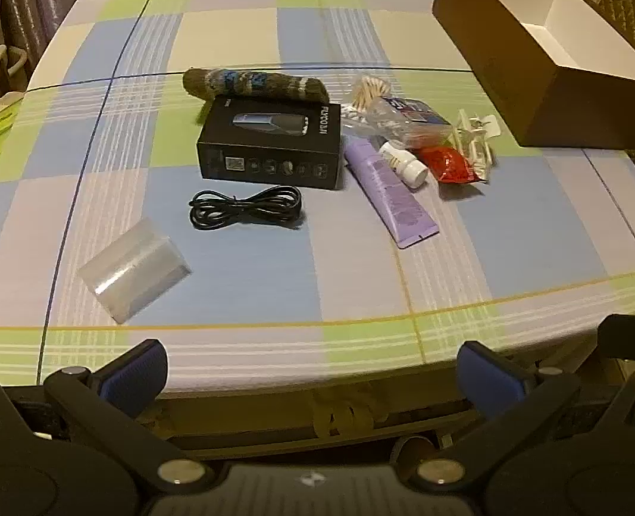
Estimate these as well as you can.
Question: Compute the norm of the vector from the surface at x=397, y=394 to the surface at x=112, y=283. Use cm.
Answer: roughly 52.2 cm

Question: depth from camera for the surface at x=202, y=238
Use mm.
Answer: roughly 365 mm

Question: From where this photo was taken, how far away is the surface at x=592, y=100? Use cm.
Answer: roughly 41.4 cm

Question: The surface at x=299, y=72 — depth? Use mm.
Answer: roughly 513 mm

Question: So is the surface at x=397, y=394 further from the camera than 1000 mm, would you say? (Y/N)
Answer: N

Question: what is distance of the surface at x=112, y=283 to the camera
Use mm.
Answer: roughly 308 mm

